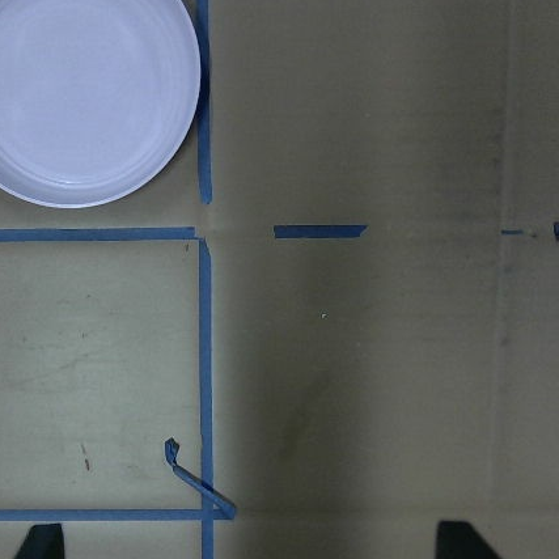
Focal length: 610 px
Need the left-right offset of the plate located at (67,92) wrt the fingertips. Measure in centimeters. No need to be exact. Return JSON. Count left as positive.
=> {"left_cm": 12}
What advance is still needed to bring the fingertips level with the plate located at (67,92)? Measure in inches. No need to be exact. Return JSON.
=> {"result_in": 13}
